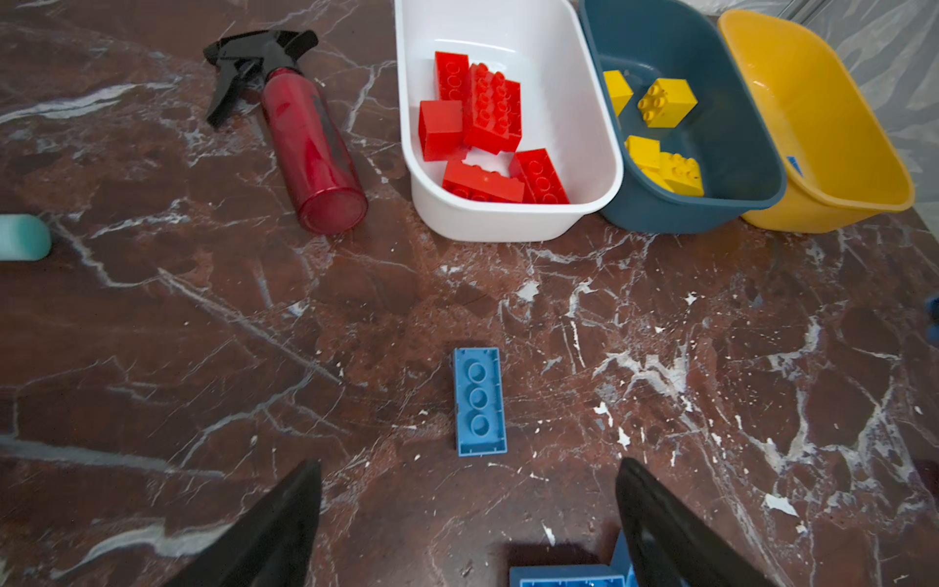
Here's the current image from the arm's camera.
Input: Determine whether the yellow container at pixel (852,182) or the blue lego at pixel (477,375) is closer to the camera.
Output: The blue lego
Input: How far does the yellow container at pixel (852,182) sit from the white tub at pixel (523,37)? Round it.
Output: Approximately 15 in
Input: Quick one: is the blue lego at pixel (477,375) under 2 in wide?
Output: Yes
